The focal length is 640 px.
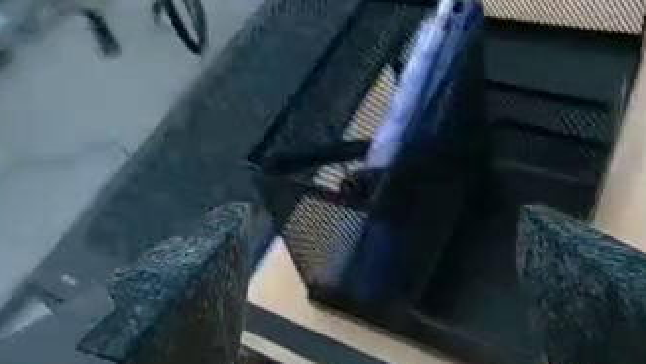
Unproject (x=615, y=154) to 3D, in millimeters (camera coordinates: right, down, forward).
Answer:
(143, -14, 309)

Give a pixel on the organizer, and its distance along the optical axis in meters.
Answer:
[487,138], 0.293 meters

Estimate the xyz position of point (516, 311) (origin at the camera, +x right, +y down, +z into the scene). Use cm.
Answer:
(7.9, 5.3, 26.4)

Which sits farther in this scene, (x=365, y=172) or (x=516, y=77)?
(x=516, y=77)

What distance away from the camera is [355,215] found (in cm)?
21.8

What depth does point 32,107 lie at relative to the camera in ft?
6.05

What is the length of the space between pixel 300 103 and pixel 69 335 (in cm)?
18.5

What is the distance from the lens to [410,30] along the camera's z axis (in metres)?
0.26

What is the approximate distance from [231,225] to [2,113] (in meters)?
2.00

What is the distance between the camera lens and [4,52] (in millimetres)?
2052

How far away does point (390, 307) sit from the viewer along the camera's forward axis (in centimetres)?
26.4

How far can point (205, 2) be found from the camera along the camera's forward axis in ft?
6.54

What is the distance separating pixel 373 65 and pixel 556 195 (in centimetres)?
10.5

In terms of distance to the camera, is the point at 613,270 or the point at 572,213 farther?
the point at 572,213

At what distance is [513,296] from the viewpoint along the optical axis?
268 millimetres

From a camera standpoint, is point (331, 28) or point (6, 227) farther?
point (6, 227)

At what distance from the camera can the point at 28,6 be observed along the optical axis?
2204 mm
